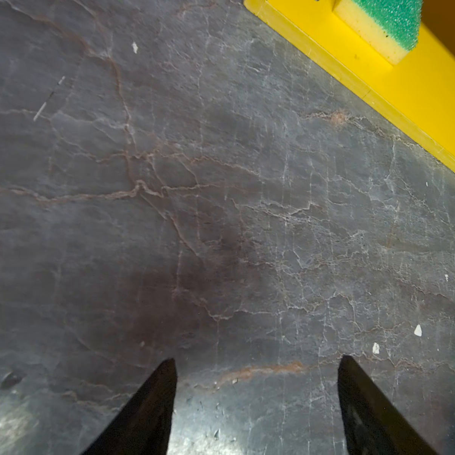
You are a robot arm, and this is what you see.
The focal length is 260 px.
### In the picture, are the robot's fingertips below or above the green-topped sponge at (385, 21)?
below

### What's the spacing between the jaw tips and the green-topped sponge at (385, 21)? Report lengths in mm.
237 millimetres

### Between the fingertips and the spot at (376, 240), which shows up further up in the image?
the spot at (376, 240)

